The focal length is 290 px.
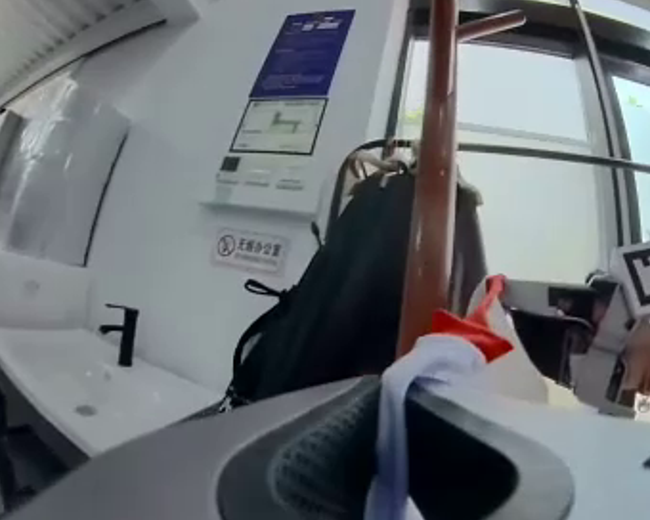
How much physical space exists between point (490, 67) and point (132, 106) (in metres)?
1.74

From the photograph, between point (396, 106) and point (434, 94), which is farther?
point (396, 106)

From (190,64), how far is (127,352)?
1.18 m

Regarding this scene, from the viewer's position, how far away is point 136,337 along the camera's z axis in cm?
94.1

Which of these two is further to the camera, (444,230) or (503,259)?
(503,259)

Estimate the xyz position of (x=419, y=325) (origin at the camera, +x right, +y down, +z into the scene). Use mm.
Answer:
(63, 46, 186)

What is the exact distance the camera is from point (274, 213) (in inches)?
31.89

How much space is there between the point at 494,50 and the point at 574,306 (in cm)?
150.6

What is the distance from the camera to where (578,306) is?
0.20 metres

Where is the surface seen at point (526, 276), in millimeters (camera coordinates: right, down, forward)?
(706, 71, 862)

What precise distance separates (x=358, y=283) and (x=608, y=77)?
1614 mm

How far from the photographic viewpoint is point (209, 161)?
3.013 feet

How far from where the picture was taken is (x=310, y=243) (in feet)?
2.54

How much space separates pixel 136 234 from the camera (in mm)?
1008

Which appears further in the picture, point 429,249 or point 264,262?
point 264,262

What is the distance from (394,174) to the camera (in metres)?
0.44

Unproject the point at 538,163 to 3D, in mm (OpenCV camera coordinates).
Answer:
(838, -380, 904)

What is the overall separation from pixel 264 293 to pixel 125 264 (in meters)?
0.71

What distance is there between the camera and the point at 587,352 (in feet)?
0.60

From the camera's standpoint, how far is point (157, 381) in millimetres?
769

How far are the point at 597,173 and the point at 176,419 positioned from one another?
1.60 m
